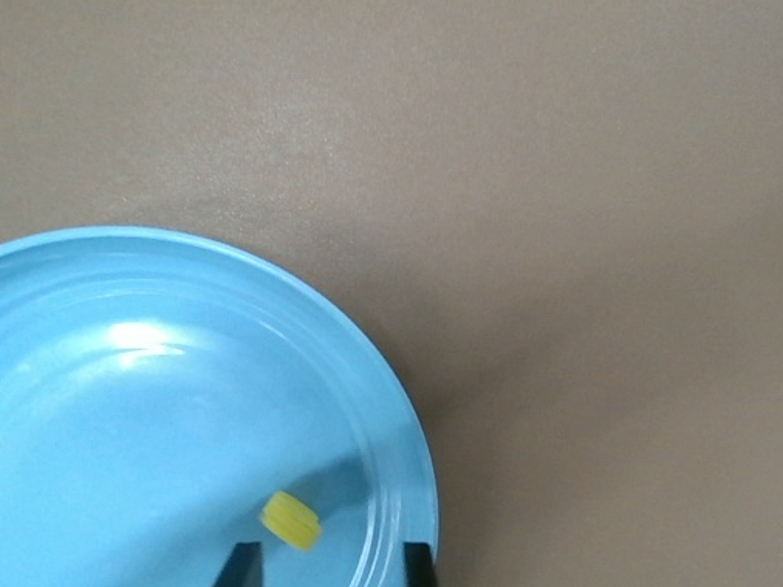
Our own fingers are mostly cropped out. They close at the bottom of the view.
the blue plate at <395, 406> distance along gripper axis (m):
0.040
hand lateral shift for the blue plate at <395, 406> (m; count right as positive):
0.019
